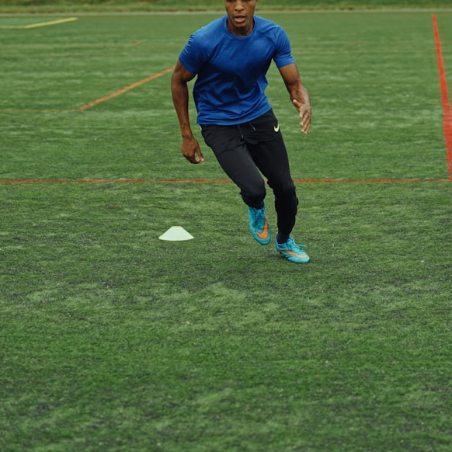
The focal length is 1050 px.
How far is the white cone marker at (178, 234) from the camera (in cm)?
721.9
